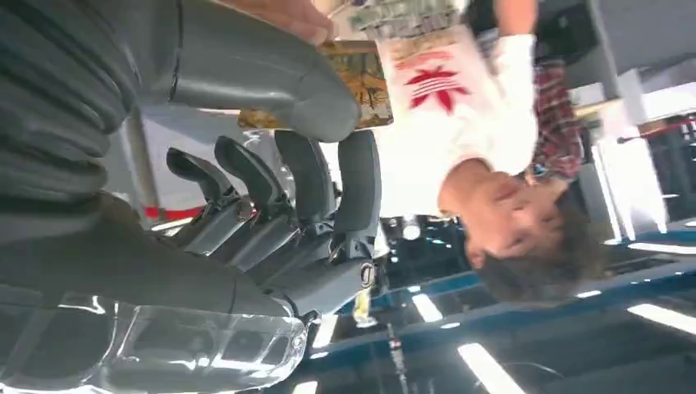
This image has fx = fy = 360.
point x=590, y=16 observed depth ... 90.9 in.
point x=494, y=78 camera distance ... 32.9 in.
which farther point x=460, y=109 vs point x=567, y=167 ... Point x=567, y=167.
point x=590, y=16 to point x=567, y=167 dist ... 43.1 in.
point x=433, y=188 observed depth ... 32.0 in.
